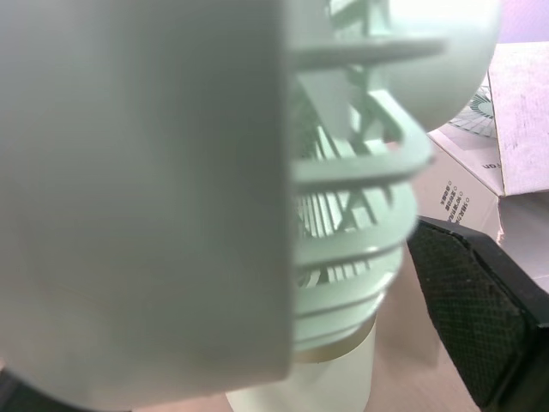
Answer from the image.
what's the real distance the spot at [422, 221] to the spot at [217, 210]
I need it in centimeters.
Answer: 5 cm.
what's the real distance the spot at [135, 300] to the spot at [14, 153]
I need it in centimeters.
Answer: 4 cm.
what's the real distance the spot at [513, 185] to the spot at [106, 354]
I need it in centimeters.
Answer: 20 cm.
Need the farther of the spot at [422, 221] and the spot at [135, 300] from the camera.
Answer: The spot at [422, 221].
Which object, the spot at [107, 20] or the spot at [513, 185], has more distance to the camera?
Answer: The spot at [513, 185].
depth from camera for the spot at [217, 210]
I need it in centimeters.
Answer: 7 cm.
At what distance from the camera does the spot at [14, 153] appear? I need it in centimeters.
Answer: 6 cm.
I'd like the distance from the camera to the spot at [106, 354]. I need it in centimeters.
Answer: 6 cm.
